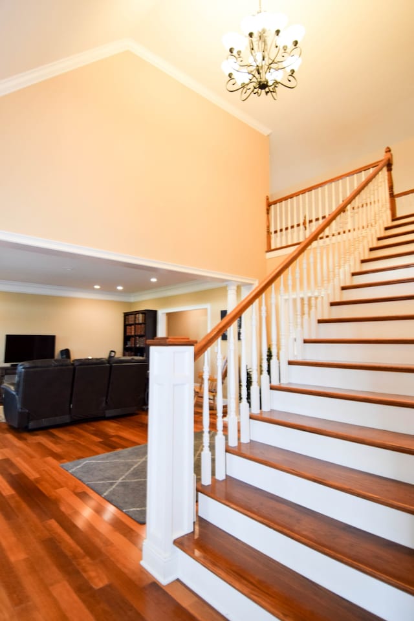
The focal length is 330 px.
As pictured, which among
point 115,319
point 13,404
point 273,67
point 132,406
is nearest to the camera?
point 273,67

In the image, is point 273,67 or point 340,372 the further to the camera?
point 273,67

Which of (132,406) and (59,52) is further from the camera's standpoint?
(132,406)

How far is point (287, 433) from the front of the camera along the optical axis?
6.58ft

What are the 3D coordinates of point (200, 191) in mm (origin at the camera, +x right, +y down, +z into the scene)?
(-97, -1710, 4660)

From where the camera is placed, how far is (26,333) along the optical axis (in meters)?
7.99

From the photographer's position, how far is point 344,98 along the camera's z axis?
5.06 meters

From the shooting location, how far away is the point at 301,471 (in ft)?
5.51

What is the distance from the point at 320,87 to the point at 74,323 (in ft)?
24.8

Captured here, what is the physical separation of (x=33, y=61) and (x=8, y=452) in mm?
4069

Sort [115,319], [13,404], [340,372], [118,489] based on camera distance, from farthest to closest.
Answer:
[115,319], [13,404], [118,489], [340,372]

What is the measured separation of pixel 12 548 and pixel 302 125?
6629 millimetres

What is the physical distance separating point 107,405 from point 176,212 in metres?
3.23

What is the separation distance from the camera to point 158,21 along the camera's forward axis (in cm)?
385

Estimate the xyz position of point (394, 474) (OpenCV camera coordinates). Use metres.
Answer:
(0.92, 0.80, 1.59)

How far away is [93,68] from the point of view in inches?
148

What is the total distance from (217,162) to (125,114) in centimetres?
150

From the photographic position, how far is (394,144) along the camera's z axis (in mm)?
5805

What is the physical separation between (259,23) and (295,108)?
270 cm

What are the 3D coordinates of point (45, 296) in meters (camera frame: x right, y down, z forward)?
(-4.16, -0.36, 8.39)

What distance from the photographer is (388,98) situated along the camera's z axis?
197 inches

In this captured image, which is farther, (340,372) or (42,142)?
(42,142)

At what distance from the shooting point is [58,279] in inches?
300
